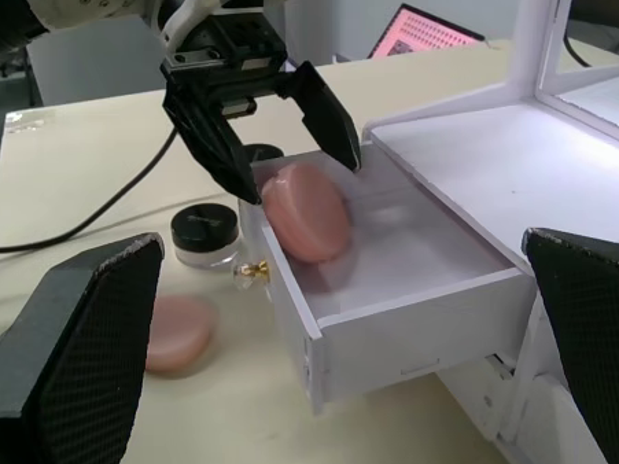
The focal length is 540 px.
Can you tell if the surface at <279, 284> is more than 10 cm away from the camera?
yes
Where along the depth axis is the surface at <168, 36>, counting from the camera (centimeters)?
The depth is 28.5 cm.
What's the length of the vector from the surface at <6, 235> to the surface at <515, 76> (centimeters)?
About 42.2 cm apart.
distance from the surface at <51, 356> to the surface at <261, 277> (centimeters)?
It's about 20.8 cm.
